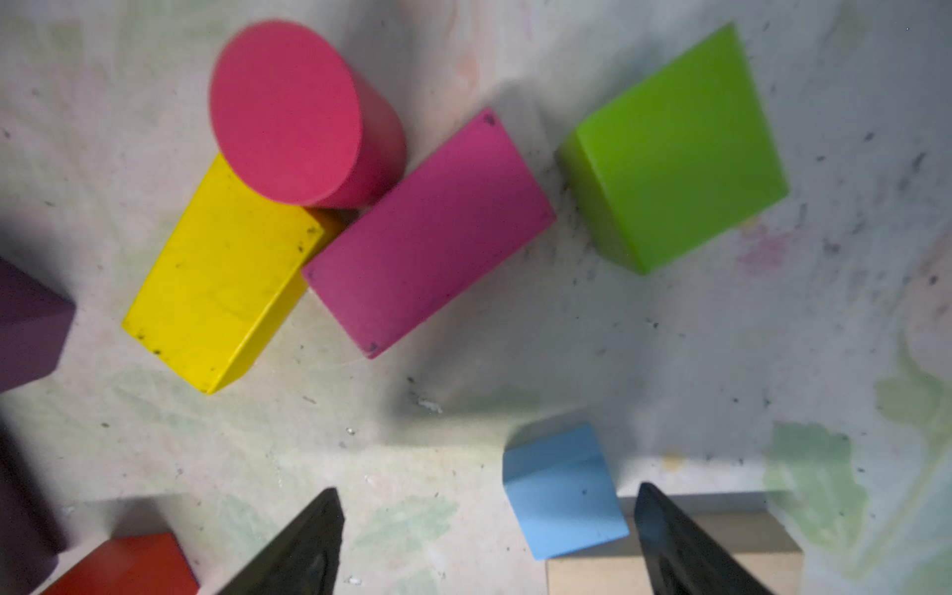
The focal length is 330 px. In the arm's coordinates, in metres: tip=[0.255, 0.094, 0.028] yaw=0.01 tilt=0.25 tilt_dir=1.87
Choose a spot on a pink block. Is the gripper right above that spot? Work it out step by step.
Pink block: at (467, 209)
Spot straight below the gripper: (486, 460)
Gap right in the image ≈ -0.004 m
Gap up in the image ≈ 0.074 m
Image right, in the arm's axes = (cos(yaw), sin(yaw)) = (cos(0.01), sin(0.01)) = (1.000, 0.010)
Image up, in the arm's axes = (-sin(yaw), cos(yaw)) = (-0.010, 1.000)
Move = gap right × image right + gap up × image up = -0.004 × (1.000, 0.010) + 0.074 × (-0.010, 1.000) = (-0.005, 0.074) m
New position = tip + move = (0.255, 0.094) + (-0.005, 0.074) = (0.250, 0.168) m
Distance to move = √((-0.005)² + 0.074²) = 0.074 m
Lined up (within 0.02 m)? 0.074 ≥ 0.02, so no
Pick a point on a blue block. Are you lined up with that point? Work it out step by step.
Blue block: at (557, 478)
Spot straight below the gripper: (486, 460)
Gap right in the image ≈ 0.020 m
Gap up in the image ≈ 0.006 m, ignoring height (the point only appears below the landing spot because of the viewpoint)
Image right, in the arm's axes = (cos(yaw), sin(yaw)) = (cos(0.01), sin(0.01)) = (1.000, 0.010)
Image up, in the arm's axes = (-sin(yaw), cos(yaw)) = (-0.010, 1.000)
Move = gap right × image right + gap up × image up = 0.020 × (1.000, 0.010) + 0.006 × (-0.010, 1.000) = (0.020, 0.006) m
New position = tip + move = (0.255, 0.094) + (0.020, 0.006) = (0.275, 0.100) m
Distance to move = √(0.020² + 0.006²) = 0.021 m
Lined up (within 0.02 m)? 0.021 ≥ 0.02, so no
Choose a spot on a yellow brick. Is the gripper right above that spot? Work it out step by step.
Yellow brick: at (223, 288)
Spot straight below the gripper: (486, 460)
Gap right in the image ≈ -0.068 m
Gap up in the image ≈ 0.056 m
Image right, in the arm's axes = (cos(yaw), sin(yaw)) = (cos(0.01), sin(0.01)) = (1.000, 0.010)
Image up, in the arm's axes = (-sin(yaw), cos(yaw)) = (-0.010, 1.000)
Move = gap right × image right + gap up × image up = -0.068 × (1.000, 0.010) + 0.056 × (-0.010, 1.000) = (-0.069, 0.055) m
New position = tip + move = (0.255, 0.094) + (-0.069, 0.055) = (0.186, 0.149) m
Distance to move = √((-0.069)² + 0.055²) = 0.088 m
Lined up (within 0.02 m)? 0.088 ≥ 0.02, so no
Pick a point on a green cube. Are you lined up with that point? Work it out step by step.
Green cube: at (669, 162)
Spot straight below the gripper: (486, 460)
Gap right in the image ≈ 0.034 m
Gap up in the image ≈ 0.082 m
Image right, in the arm's axes = (cos(yaw), sin(yaw)) = (cos(0.01), sin(0.01)) = (1.000, 0.010)
Image up, in the arm's axes = (-sin(yaw), cos(yaw)) = (-0.010, 1.000)
Move = gap right × image right + gap up × image up = 0.034 × (1.000, 0.010) + 0.082 × (-0.010, 1.000) = (0.033, 0.082) m
New position = tip + move = (0.255, 0.094) + (0.033, 0.082) = (0.288, 0.176) m
Distance to move = √(0.033² + 0.082²) = 0.088 m
Lined up (within 0.02 m)? 0.088 ≥ 0.02, so no
